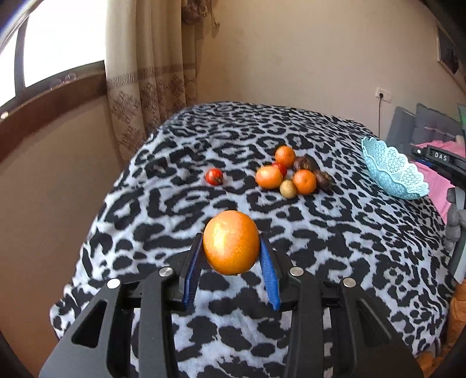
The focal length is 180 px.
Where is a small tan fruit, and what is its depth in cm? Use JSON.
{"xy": [287, 187], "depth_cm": 25.6}
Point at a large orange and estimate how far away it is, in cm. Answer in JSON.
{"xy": [285, 156], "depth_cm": 30.8}
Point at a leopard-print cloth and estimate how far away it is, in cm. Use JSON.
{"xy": [371, 236], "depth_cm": 20.3}
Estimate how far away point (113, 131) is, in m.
0.665
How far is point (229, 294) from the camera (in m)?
0.159
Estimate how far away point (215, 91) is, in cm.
125.5
